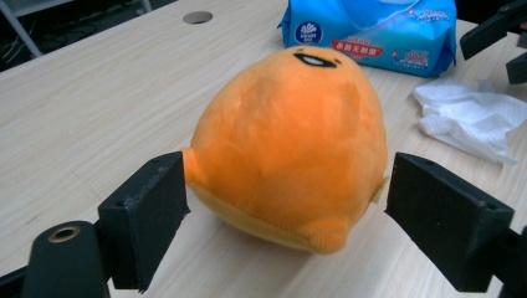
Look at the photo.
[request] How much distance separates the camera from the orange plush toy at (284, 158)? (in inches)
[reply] 5.4 inches
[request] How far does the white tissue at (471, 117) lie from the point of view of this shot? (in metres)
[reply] 0.254 metres
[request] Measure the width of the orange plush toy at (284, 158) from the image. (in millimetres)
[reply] 109 millimetres
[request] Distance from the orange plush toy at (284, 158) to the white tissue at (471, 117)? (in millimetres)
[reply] 225 millimetres
